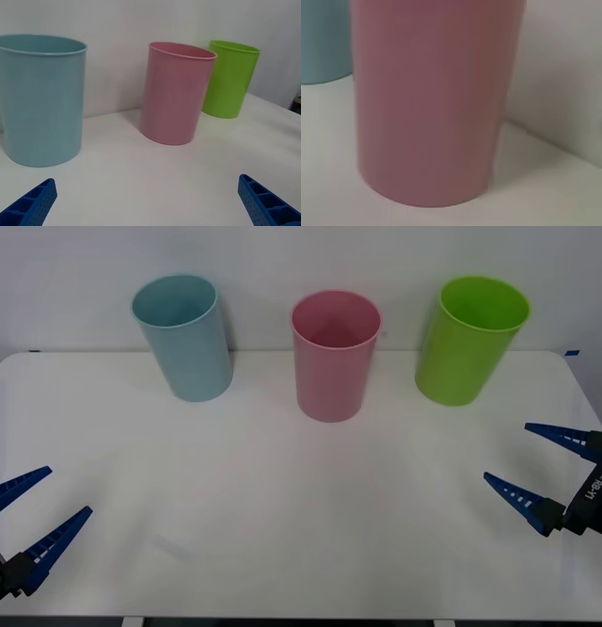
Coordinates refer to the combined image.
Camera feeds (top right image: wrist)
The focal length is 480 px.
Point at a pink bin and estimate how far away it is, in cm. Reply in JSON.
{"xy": [441, 72], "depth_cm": 38.6}
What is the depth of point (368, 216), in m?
0.46
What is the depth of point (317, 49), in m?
0.65
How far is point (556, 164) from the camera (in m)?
0.55
